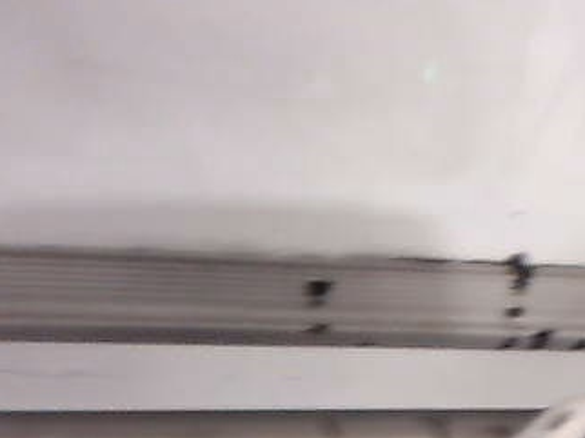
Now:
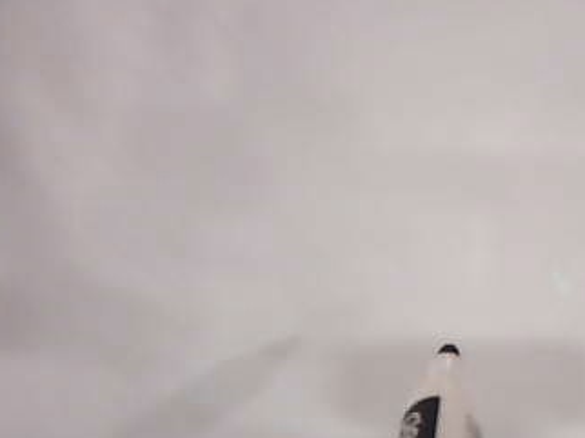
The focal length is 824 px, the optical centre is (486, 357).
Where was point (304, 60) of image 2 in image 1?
out of view
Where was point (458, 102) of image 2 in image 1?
out of view
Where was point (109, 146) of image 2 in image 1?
out of view
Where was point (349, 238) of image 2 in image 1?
out of view
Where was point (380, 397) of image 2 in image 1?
out of view
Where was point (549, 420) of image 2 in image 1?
out of view
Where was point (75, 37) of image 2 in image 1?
out of view
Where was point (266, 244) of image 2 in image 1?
out of view
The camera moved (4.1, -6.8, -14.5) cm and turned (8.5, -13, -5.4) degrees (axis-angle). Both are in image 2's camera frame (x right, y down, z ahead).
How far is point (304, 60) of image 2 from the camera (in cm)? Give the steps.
Match in image 1: out of view, so can't triangulate
Estimated depth ≈ 21.3 cm
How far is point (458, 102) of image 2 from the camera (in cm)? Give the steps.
Match in image 1: out of view, so can't triangulate
Estimated depth ≈ 21.6 cm
